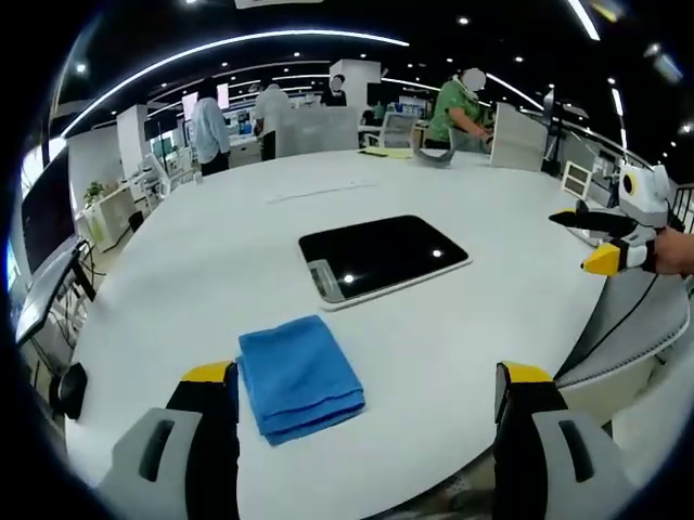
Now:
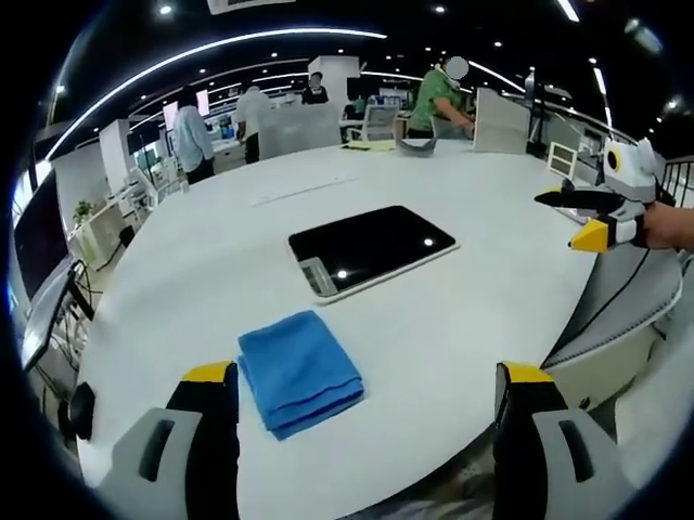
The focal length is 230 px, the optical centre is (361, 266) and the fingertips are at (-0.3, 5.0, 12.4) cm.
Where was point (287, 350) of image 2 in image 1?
[288, 355]
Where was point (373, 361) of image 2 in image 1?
[376, 373]
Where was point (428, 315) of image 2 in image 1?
[436, 330]
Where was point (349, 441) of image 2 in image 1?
[345, 453]
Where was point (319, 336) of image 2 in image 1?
[323, 343]
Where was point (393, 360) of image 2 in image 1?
[396, 373]
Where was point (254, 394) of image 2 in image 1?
[250, 397]
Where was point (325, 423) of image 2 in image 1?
[322, 432]
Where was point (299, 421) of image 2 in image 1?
[295, 429]
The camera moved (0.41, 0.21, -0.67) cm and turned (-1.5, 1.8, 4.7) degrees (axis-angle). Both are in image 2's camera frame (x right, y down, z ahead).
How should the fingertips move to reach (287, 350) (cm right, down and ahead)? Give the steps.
In image 1: (288, 355)
Lens distortion: small
Corrected for the turn = (288, 355) rotated by (1.5, -1.8, -4.7) degrees = (288, 355)
Parallax in y = 355 - 350 = 5 px, too small to triangulate
Estimated depth ≈ 19.3 cm
Right of the camera ≈ -6.8 cm
Down from the camera ≈ 7.8 cm
From the fingertips = (right, down, depth) - fingertips = (-6.8, 7.8, 19.3) - (-0.3, 5.0, 12.4) = (-6.5, 2.8, 6.9) cm
Would closing now pinch that exact spot? no
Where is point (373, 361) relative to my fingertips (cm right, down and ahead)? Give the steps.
In image 1: (376, 373)
Lens distortion: small
Corrected for the turn = (376, 373) rotated by (1.5, -1.8, -4.7) degrees = (377, 364)
Parallax in x = 377 - 373 = 4 px, too small to triangulate
Estimated depth ≈ 19.8 cm
Right of the camera ≈ 1.1 cm
Down from the camera ≈ 8.7 cm
From the fingertips = (right, down, depth) - fingertips = (1.1, 8.7, 19.8) - (-0.3, 5.0, 12.4) = (1.4, 3.7, 7.4) cm
Would closing now pinch that exact spot? no
